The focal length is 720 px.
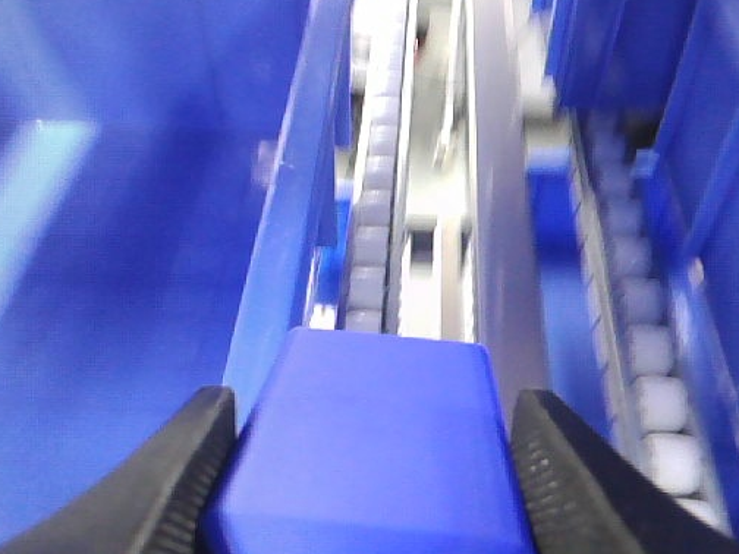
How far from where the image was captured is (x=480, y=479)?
9.4 cm

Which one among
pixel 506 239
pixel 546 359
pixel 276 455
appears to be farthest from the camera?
pixel 506 239

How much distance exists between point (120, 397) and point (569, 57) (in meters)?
0.382

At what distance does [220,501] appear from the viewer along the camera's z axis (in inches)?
3.52

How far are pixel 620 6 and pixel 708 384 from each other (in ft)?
0.826

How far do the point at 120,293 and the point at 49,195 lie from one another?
11.3cm

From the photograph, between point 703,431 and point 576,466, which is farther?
point 703,431

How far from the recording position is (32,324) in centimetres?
44.6

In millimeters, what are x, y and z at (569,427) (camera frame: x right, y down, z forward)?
(27, 20, 99)

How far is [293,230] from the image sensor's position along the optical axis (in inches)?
10.60

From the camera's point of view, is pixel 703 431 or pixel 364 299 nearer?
pixel 703 431

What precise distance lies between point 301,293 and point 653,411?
24.4 centimetres

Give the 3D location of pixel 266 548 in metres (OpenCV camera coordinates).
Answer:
(-0.011, 0.030, 0.082)

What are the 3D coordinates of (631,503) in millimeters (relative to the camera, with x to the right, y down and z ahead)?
(27, 24, 77)

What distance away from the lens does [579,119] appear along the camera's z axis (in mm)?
575

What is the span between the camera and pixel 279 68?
0.513 m

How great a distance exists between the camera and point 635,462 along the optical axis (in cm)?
39.3

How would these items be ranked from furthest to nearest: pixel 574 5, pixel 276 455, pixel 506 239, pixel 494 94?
1. pixel 494 94
2. pixel 574 5
3. pixel 506 239
4. pixel 276 455

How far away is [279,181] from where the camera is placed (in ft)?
0.940

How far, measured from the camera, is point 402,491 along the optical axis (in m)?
0.089

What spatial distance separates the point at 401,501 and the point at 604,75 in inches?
19.77

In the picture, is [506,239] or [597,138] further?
[597,138]

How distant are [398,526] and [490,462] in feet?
0.067
